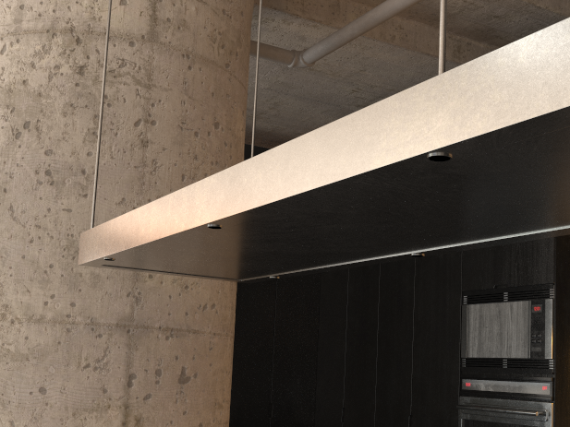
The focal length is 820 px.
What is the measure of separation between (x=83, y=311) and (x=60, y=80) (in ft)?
2.47

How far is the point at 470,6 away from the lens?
424 cm

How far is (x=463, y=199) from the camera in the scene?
1.24 meters

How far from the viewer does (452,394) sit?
4.57m

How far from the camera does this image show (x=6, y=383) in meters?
2.51

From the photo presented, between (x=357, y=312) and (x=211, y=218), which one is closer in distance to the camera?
(x=211, y=218)

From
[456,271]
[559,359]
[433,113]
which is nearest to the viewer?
[433,113]

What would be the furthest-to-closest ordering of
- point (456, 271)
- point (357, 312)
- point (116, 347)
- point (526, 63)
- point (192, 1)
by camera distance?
point (357, 312), point (456, 271), point (192, 1), point (116, 347), point (526, 63)

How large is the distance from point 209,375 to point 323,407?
10.1 feet

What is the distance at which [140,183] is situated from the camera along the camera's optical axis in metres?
2.68

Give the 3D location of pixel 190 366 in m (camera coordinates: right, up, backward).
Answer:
(-0.31, -0.51, -2.71)

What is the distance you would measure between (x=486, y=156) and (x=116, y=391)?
1833mm

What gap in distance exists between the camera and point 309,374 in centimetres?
581

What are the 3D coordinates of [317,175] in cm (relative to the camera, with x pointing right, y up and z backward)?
(5, 5, -120)

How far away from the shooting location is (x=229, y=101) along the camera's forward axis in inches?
118

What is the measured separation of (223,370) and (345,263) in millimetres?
1061

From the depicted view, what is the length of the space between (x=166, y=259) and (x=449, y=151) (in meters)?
1.23

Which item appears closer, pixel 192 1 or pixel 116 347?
pixel 116 347

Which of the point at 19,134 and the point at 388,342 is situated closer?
the point at 19,134

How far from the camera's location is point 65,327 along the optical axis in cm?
253

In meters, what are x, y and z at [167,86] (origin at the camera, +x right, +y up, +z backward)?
(-0.39, 0.43, -2.78)

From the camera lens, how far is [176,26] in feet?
9.29

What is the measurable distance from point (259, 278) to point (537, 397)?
7.30 feet
